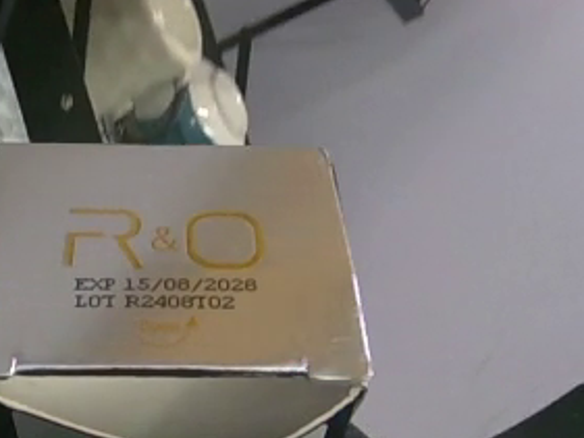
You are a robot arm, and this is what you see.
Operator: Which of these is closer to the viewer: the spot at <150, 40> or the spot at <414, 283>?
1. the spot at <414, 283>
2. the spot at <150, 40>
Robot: 2
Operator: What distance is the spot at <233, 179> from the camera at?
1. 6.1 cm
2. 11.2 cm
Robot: 2
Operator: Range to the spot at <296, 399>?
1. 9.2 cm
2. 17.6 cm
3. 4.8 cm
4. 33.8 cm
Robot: 1
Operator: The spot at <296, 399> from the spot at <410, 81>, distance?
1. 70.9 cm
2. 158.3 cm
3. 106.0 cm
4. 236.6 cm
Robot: 1
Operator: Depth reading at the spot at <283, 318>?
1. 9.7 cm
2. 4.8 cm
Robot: 1
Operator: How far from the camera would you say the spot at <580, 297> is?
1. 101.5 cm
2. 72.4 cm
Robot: 2
